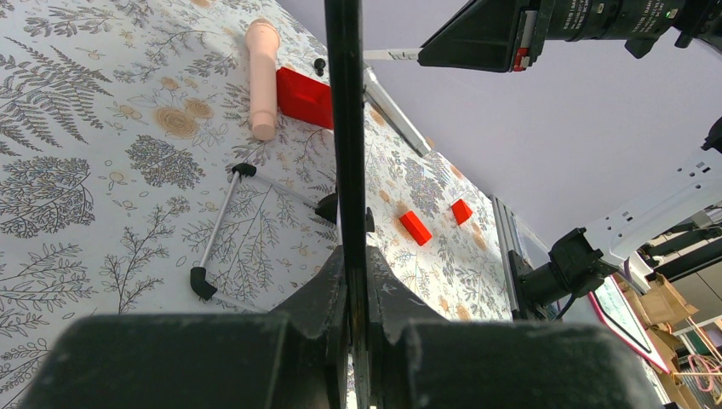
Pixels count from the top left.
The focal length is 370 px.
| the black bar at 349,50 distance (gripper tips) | 10cm |
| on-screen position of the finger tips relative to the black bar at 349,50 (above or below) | below |
